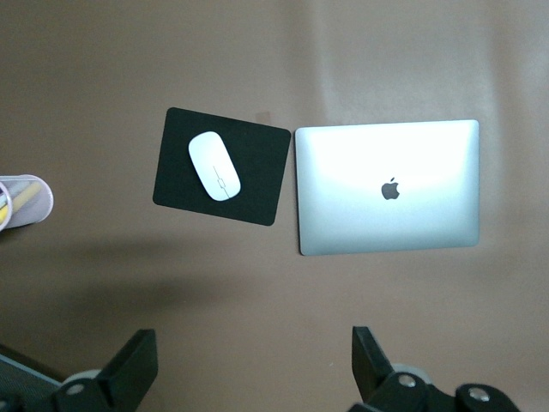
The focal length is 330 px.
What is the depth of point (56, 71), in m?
0.531
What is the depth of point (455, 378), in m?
0.585
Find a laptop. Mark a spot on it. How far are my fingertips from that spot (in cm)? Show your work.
Where the fingertips would meet: at (256, 335), depth ≈ 16.4 cm
Laptop: at (383, 188), depth ≈ 54.9 cm
Forward = object depth − fingertip depth = 54.9 − 16.4 = 38.5 cm
Right of the fingertips ≈ 18.7 cm
Down from the fingertips ≈ -9.7 cm
Distance = √(forward² + right² + down²) = √(38.5² + 18.7² + (-9.7)²) = 43.9 cm
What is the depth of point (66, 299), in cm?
56.5
